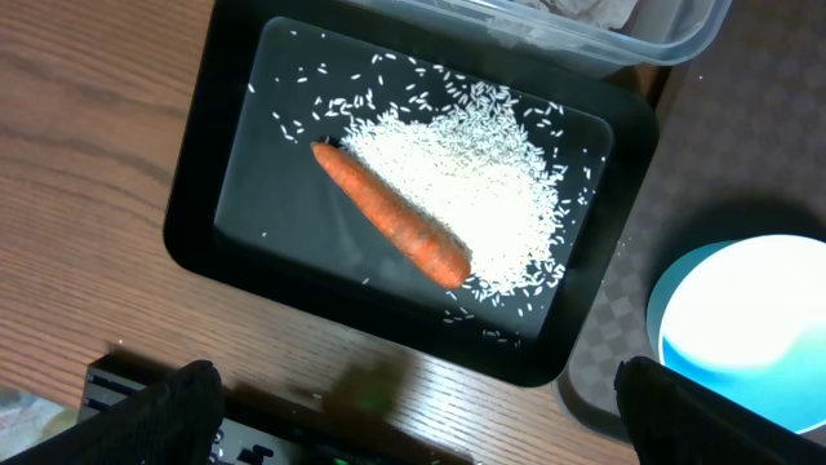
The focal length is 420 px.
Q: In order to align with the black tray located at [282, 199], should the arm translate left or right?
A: left
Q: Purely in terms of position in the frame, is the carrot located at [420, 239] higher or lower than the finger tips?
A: higher
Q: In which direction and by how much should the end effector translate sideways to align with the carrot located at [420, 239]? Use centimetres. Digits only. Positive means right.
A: 0.3
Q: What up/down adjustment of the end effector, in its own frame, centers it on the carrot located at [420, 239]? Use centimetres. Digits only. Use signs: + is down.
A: 4.8
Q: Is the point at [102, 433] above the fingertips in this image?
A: no
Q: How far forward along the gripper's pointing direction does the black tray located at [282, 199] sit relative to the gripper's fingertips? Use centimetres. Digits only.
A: 20.7
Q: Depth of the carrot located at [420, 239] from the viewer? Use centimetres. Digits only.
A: 26.6
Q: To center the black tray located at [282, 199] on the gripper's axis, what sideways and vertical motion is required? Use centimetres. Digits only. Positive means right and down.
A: -9.5, 3.7
